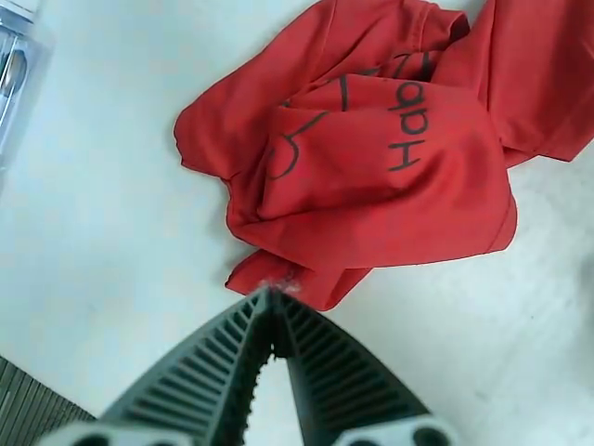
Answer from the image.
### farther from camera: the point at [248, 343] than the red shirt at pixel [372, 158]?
no

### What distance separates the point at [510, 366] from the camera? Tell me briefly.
Depth: 24 centimeters.

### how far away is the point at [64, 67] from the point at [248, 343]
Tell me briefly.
~26 centimeters

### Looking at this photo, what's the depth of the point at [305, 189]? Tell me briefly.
Somewhere near 23 centimeters.

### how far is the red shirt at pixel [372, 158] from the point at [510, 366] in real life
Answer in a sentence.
That's roughly 15 centimeters.

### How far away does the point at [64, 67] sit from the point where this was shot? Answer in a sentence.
The point at [64, 67] sits about 28 centimeters away.

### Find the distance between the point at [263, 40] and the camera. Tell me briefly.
Roughly 25 centimeters.

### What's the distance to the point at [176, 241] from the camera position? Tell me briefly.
Depth: 27 centimeters.

